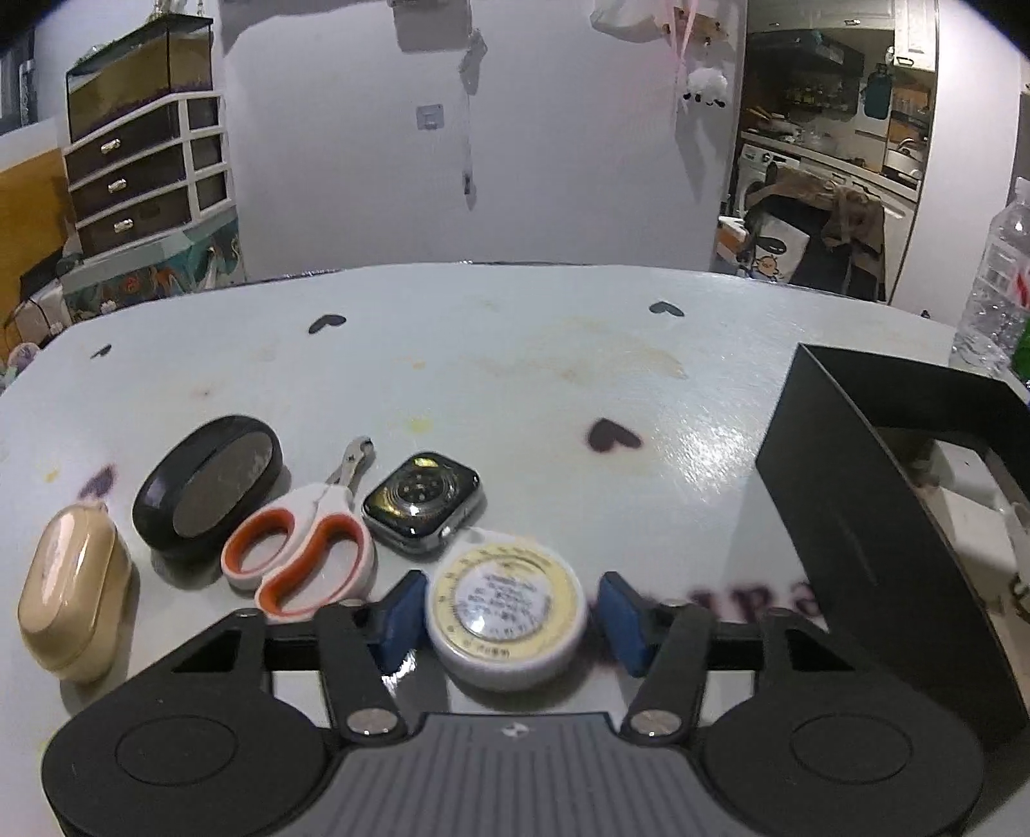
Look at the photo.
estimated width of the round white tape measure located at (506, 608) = 4.9cm
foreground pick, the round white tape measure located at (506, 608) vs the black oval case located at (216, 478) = the round white tape measure
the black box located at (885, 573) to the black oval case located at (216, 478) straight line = 24.6cm
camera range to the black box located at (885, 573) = 11.8cm
